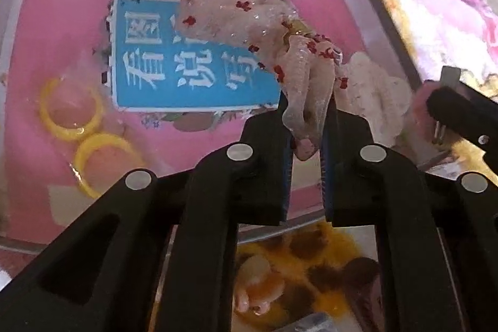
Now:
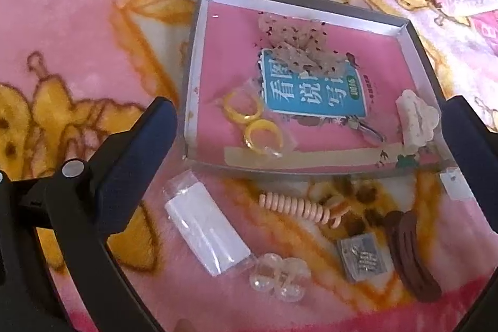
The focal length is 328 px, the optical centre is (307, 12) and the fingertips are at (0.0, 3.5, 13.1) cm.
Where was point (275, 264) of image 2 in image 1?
out of view
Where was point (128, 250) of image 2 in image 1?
out of view
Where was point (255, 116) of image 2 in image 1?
[90, 128]
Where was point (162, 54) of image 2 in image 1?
out of view
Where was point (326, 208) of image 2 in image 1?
[241, 287]
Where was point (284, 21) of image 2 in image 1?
out of view
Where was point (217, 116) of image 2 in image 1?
[35, 127]
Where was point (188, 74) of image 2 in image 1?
out of view
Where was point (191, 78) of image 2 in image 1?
out of view
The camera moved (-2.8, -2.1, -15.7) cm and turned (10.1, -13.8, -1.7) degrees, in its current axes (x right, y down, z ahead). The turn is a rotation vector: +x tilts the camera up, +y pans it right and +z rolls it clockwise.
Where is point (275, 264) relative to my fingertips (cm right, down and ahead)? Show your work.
Match in image 1: out of view, so can't triangulate
Depth ≈ 19.2 cm
Right of the camera ≈ -2.4 cm
Down from the camera ≈ 19.1 cm
Offset = (right, down, depth) - fingertips = (-2.4, 19.1, 19.2) - (0.0, 3.5, 13.1) = (-2.4, 15.6, 6.1) cm
Between the fingers? no
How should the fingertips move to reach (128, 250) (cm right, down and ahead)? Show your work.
Match in image 1: out of view, so can't triangulate
Depth ≈ 16.6 cm
Right of the camera ≈ -13.3 cm
Down from the camera ≈ 17.6 cm
Offset = (right, down, depth) - fingertips = (-13.3, 17.6, 16.6) - (0.0, 3.5, 13.1) = (-13.3, 14.1, 3.5) cm
Between the fingers? no
